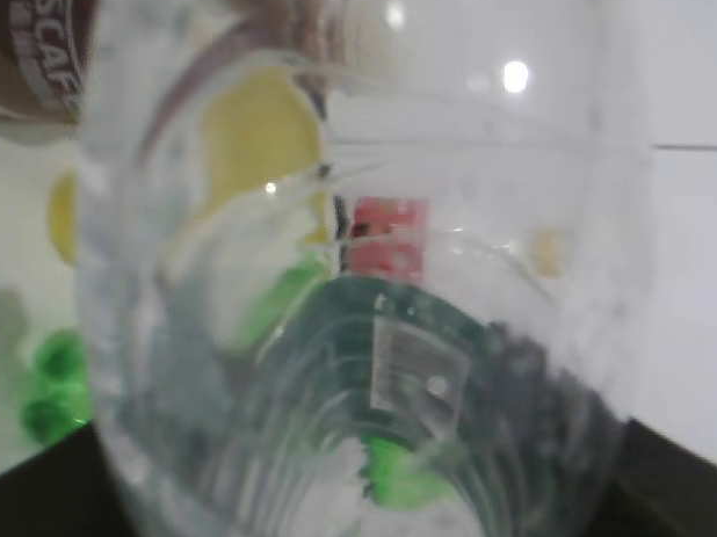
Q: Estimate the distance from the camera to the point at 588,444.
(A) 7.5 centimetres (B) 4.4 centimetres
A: A
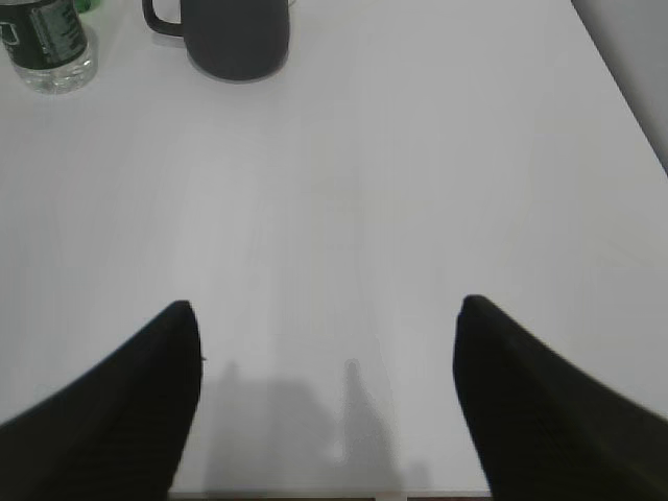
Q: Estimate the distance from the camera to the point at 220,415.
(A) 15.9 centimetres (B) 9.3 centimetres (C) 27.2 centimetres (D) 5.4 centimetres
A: C
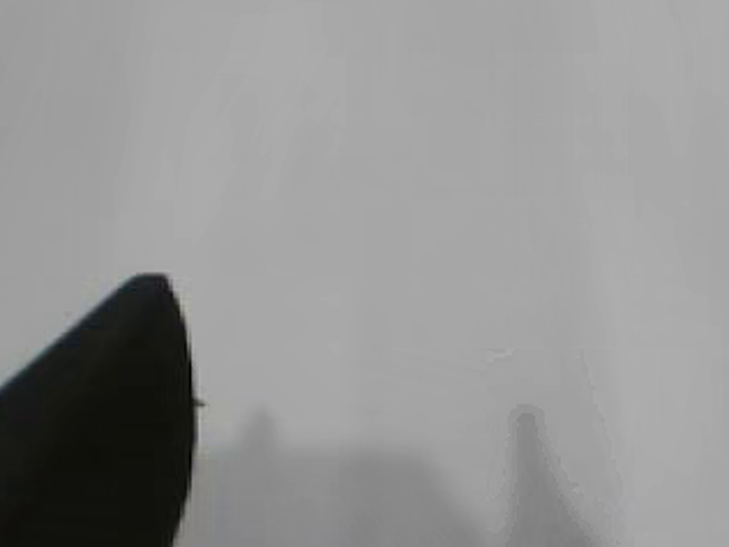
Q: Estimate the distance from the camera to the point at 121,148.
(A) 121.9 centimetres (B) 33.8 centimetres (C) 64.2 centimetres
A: B
